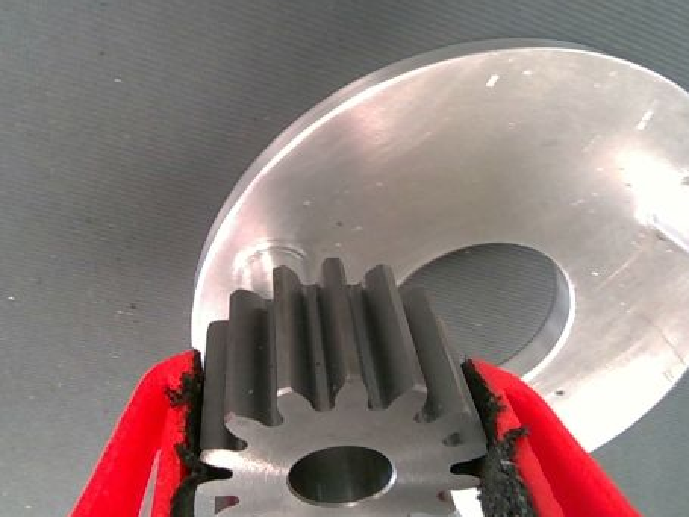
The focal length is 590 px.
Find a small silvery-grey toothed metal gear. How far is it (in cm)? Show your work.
Location: (342, 419)
Endpoints: (203, 407), (470, 399)
Apparent span = √((470 - 203)² + (407 - 399)²) = 267 px
Actual span ≈ 3.6 cm
Distance from the camera = focal length × actual span / apparent span = 590 × 3.6 / 267 = 8.0 cm
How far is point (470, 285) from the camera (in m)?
0.147
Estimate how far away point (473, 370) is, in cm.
8.5
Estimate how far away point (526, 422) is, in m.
0.077
